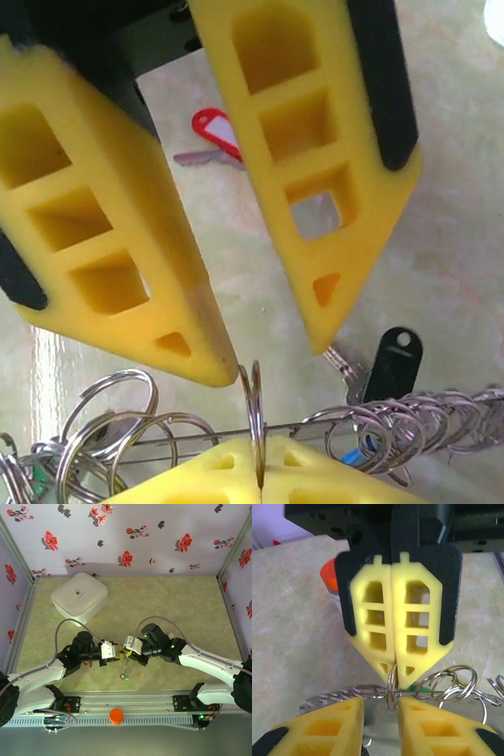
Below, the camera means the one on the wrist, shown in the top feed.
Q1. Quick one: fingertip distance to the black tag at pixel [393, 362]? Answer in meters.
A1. 0.147 meters

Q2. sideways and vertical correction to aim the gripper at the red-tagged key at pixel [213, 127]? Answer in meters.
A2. 0.025 meters to the left, then 0.041 meters up

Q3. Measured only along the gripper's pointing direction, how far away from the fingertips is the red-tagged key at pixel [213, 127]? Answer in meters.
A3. 0.223 meters

